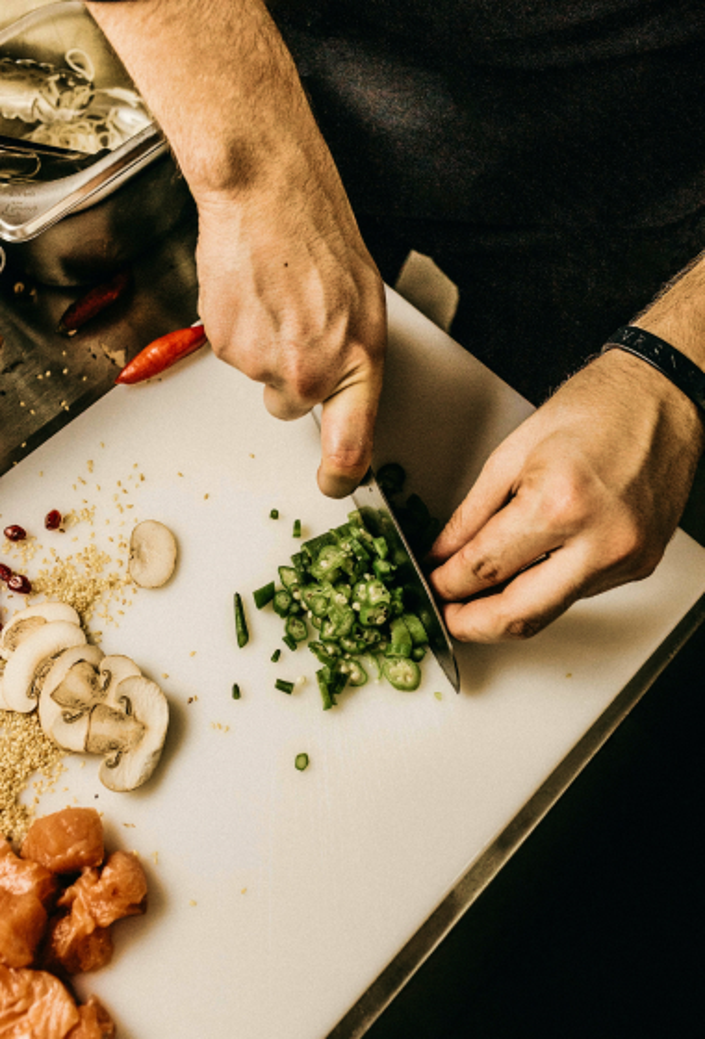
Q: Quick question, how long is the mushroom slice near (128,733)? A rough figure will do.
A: Probably 6 cm.
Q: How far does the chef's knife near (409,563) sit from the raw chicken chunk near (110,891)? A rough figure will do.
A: Around 23 cm, point to point.
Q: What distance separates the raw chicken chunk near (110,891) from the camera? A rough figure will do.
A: I'd say 43 cm.
